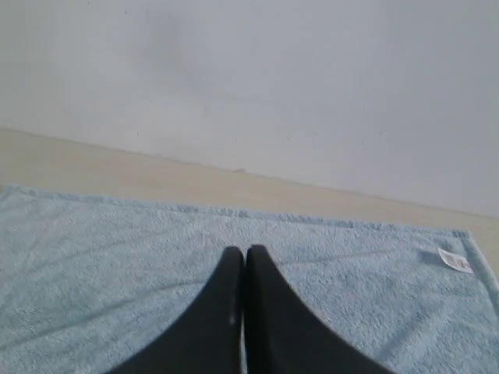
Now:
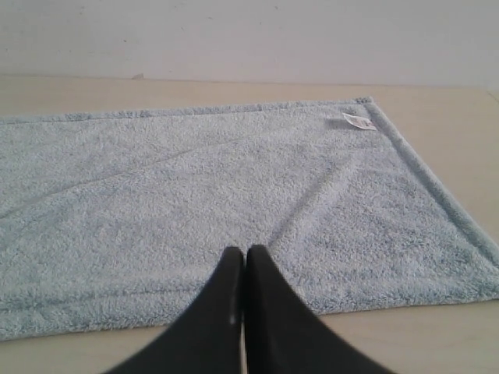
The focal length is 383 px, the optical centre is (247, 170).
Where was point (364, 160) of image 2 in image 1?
[457, 310]
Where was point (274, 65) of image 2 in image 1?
[369, 180]
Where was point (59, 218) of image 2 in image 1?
[162, 317]
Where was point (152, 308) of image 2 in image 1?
out of view
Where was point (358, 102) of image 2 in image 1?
[455, 235]
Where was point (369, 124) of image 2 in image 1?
[466, 265]
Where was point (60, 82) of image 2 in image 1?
[175, 168]
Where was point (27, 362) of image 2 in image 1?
out of view
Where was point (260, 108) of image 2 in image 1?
[351, 225]
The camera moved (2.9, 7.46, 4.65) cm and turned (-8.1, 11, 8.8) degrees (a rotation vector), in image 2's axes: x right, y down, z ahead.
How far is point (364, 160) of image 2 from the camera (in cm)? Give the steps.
Match in image 1: (457, 310)
Lens distortion: small
With the camera's turn undone = (457, 310) rotated by (8.1, -11, -8.8) degrees = (377, 218)
Disparity in y = 218 - 160 = 58 px
Pixels from centre = 218 - 170 = 48 px
Depth = (focal length * move down - pixels from centre * move ahead) / disparity = (383 * 7.46 - 48 * 4.65) / 58 = (2857.18 - 223.2) / 58 = 2633.98 / 58 = 45.4 cm
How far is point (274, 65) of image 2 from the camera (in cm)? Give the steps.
Match in image 1: (369, 180)
Lens distortion: small
With the camera's turn undone = (369, 180) rotated by (8.1, -11, -8.8) degrees = (289, 114)
Disparity in y = 114 - 65 = 49 px
Pixels from centre = 114 - 170 = -56 px
Depth = (focal length * move down - pixels from centre * move ahead) / disparity = (383 * 7.46 - (-56) * 4.65) / 49 = (2857.18 - (-260.4)) / 49 = 3117.58 / 49 = 63.6 cm
